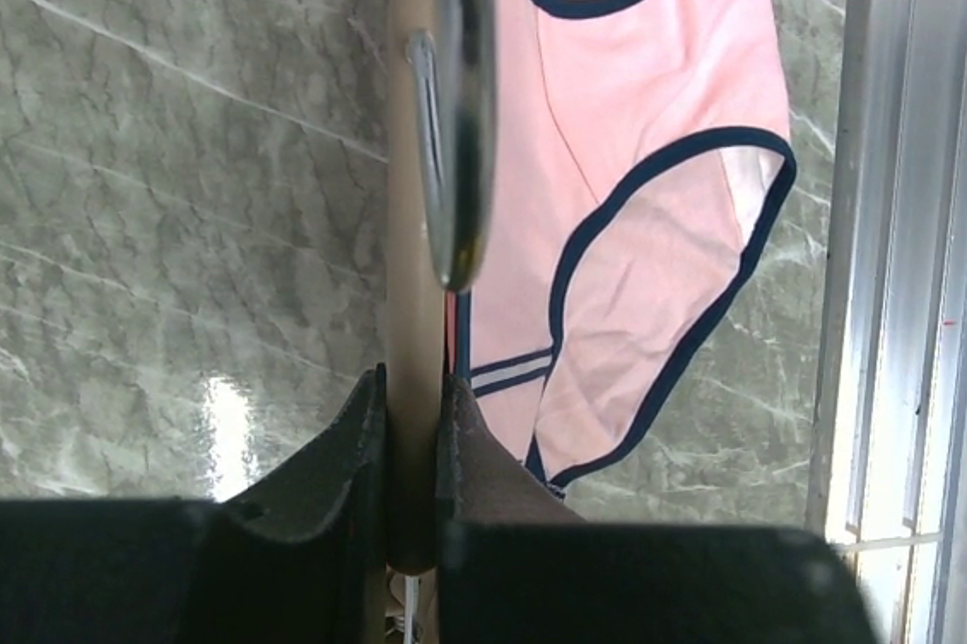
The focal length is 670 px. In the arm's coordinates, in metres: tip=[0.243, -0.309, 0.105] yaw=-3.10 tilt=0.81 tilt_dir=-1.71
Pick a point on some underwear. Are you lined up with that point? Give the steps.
Underwear: pixel (644, 169)
Where the gripper would land if lowered vertically: (423, 389)
Error right in the picture ≈ 0.096 m
Error up in the picture ≈ 0.061 m
Picture right, in the arm's axes = (cos(yaw), sin(yaw)) = (cos(-3.10), sin(-3.10)) = (-0.999, -0.042)
Picture up, in the arm's axes = (-sin(yaw), cos(yaw)) = (0.042, -0.999)
Move = error right × picture right + error up × picture up = 0.096 × (-0.999, -0.042) + 0.061 × (0.042, -0.999) = (-0.093, -0.065) m
New position = tip + move = (0.243, -0.309) + (-0.093, -0.065) = (0.150, -0.374) m
Distance to move = √((-0.093)² + (-0.065)²) = 0.113 m
Lined up (within 0.02 m)? 0.113 ≥ 0.02, so no
